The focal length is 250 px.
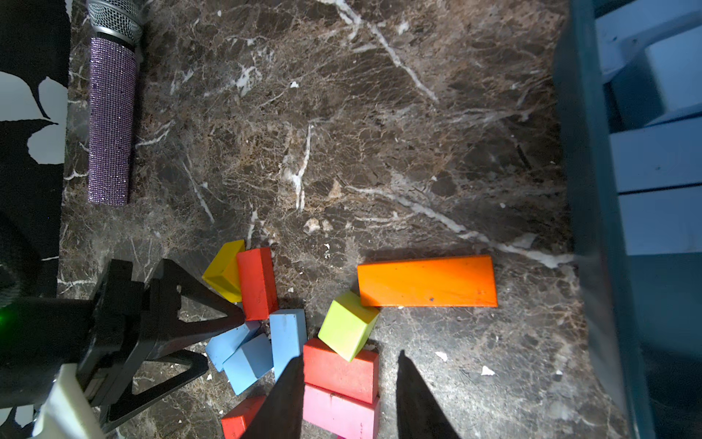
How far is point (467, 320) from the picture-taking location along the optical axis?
6.60 inches

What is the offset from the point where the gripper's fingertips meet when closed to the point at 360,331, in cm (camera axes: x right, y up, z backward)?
(0.8, -1.6, -7.2)

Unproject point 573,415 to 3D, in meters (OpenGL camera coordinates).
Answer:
(0.134, -0.104, -0.145)

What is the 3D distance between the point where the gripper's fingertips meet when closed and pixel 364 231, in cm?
11.3

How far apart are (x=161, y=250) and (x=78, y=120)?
0.930ft

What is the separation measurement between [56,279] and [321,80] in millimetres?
562

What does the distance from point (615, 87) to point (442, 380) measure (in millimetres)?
194

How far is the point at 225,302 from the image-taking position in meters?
0.22

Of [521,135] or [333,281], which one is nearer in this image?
[521,135]

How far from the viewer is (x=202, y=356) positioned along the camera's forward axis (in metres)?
0.25

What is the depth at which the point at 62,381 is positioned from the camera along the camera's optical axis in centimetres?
13.8

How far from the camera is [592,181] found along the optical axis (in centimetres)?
9.4

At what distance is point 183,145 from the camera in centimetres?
28.7

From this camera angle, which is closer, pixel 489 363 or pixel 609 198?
pixel 609 198

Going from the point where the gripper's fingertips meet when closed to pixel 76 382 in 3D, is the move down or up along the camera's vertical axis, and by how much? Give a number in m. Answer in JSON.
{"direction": "down", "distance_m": 0.034}

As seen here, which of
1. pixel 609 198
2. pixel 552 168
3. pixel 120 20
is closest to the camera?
pixel 609 198

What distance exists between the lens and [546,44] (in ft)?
0.50

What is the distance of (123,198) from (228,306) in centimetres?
23.4

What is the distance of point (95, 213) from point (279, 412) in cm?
47.1

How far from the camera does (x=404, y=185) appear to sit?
0.18 metres

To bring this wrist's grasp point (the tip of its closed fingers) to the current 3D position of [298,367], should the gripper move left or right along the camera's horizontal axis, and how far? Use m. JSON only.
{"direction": "left", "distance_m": 0.018}

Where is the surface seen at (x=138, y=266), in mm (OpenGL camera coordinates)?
(-275, -49, -322)

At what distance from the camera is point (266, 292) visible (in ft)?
0.72

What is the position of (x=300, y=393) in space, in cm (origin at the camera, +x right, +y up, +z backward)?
(-1.6, -5.2, -8.2)

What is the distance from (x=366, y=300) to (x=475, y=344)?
7.8cm

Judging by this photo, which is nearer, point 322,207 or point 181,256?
point 322,207

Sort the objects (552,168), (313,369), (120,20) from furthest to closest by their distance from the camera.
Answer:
(120,20), (313,369), (552,168)
